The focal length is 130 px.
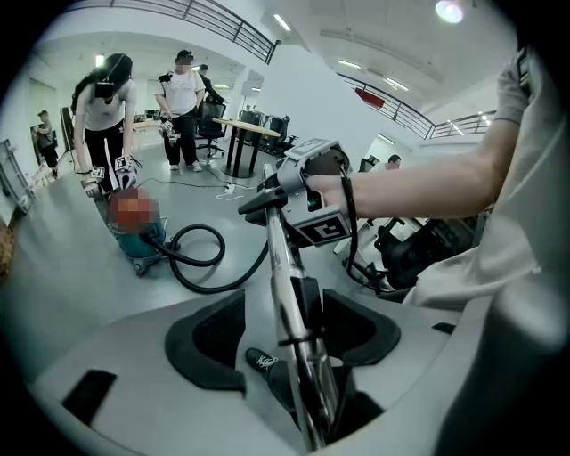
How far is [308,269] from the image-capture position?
1.14 m

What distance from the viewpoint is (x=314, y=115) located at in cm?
323.5

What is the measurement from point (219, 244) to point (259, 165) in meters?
2.22

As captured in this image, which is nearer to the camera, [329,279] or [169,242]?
[169,242]

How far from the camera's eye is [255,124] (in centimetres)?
352.6

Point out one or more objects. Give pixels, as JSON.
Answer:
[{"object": "chrome wand", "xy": [286, 268]}]

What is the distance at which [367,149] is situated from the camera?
3.21 m

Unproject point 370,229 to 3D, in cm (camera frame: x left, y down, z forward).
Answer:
(-160.1, 6.1, 224.7)

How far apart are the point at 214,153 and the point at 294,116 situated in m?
2.74

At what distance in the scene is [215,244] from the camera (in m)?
1.00

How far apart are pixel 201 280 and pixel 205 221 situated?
574 millimetres

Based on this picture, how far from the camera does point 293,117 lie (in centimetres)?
346.1

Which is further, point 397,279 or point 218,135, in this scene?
point 218,135

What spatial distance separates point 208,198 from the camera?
4.540ft

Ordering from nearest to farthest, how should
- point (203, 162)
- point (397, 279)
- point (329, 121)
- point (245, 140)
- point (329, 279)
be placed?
point (397, 279) → point (329, 279) → point (203, 162) → point (329, 121) → point (245, 140)

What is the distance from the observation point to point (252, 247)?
3.667 feet

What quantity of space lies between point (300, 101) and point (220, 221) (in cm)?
430.3

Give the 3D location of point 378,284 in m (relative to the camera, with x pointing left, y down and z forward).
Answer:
(-0.863, 0.537, 1.027)
